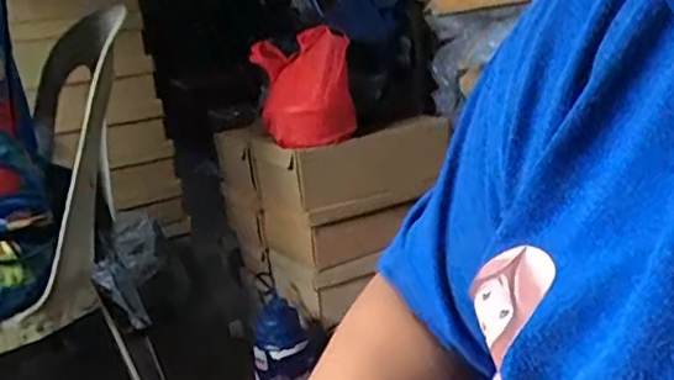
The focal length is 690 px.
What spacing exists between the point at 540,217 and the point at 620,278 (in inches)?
1.58

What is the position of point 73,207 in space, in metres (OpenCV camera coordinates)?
(-0.332, 0.023, 0.866)

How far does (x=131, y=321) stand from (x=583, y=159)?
0.94m

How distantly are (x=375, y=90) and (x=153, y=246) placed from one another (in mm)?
792

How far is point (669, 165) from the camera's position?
0.618ft

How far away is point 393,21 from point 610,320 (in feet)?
3.49

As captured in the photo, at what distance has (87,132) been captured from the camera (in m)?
0.83

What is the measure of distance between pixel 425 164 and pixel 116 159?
90.2cm

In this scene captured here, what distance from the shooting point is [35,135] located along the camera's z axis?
47.64 inches

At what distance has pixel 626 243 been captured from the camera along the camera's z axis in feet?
0.64

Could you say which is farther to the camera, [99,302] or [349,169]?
[349,169]

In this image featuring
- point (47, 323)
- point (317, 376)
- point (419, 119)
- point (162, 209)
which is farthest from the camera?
point (162, 209)

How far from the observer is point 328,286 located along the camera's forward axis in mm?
1157

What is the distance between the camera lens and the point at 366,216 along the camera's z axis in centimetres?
118.8

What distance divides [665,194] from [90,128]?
0.76 meters

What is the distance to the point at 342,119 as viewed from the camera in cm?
113.1

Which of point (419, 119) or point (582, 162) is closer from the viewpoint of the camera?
point (582, 162)

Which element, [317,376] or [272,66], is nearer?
[317,376]

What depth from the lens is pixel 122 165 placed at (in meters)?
1.83

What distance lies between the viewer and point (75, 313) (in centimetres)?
95.2

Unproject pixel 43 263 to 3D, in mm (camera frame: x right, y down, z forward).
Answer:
(-385, 96, 903)

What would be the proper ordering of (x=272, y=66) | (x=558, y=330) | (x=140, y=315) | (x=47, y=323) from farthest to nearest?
(x=272, y=66) → (x=140, y=315) → (x=47, y=323) → (x=558, y=330)

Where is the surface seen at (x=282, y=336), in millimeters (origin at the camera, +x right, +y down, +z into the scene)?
(-86, 229, 1076)
